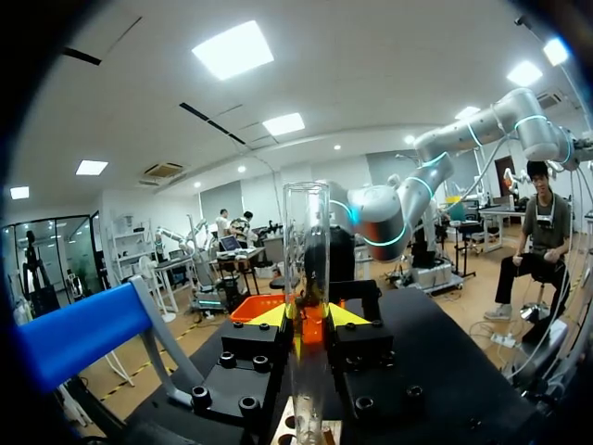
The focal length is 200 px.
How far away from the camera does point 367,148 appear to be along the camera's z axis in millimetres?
4532

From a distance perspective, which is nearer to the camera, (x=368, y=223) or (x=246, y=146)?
(x=368, y=223)

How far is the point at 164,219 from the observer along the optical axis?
172.37 inches

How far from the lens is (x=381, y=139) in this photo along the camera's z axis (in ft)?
12.83

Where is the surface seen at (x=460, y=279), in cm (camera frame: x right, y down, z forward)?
(178.9, 54.6, 170.4)

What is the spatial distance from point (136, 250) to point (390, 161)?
696.9 cm

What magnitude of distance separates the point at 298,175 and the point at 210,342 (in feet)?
16.47

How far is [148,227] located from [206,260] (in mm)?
2721

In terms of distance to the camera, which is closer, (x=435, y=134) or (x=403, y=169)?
(x=435, y=134)

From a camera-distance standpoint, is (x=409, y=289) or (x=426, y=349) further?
(x=409, y=289)

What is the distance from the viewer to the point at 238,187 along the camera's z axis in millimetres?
5323

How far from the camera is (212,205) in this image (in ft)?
17.85

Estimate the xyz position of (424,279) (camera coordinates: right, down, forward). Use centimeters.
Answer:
(125.4, 49.8, 176.3)

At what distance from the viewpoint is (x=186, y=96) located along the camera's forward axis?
148.1 cm

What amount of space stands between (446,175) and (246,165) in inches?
176.64

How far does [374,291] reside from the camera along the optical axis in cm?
25.4

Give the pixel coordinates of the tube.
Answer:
(306,277)

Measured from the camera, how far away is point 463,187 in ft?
13.62
